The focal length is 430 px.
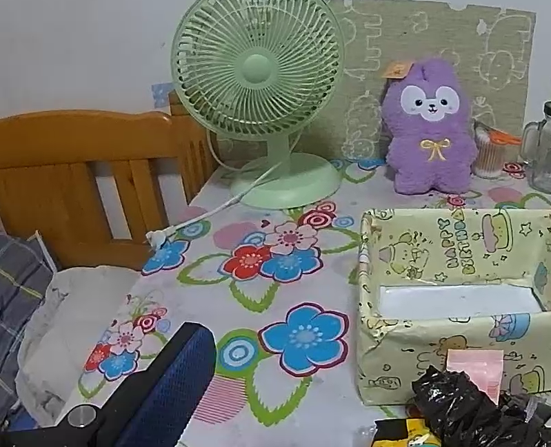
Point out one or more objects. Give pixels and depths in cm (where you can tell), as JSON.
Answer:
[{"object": "green desk fan", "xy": [265, 88], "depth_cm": 48.6}, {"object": "pink packet", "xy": [476, 368], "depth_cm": 24.8}, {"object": "crumpled black plastic bag", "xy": [491, 430], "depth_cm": 20.2}, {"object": "wooden headboard", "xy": [54, 178], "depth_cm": 86.2}, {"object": "yellow fabric box", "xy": [481, 310]}, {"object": "purple plush toy", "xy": [429, 136], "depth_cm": 57.5}]

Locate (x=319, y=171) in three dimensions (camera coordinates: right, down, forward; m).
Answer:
(0.068, -0.082, 0.659)

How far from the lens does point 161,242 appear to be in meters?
0.55

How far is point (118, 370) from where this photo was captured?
37.5cm

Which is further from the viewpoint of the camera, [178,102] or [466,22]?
[178,102]

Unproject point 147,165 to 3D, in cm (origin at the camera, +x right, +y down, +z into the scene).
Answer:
(-25.4, -10.7, 79.8)

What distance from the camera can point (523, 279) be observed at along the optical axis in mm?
380

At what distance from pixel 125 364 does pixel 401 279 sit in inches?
11.31

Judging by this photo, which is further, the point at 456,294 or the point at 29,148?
the point at 29,148

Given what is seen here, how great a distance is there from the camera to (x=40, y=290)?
2.688ft

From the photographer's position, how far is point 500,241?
36.7cm

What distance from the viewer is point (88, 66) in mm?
751

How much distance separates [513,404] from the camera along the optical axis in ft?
0.80

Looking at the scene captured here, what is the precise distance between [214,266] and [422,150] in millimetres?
332

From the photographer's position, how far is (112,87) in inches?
30.04

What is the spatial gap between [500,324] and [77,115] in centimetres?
81.2

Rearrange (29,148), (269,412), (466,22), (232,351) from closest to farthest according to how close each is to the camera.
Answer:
(269,412) < (232,351) < (466,22) < (29,148)

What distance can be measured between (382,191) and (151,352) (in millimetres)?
407
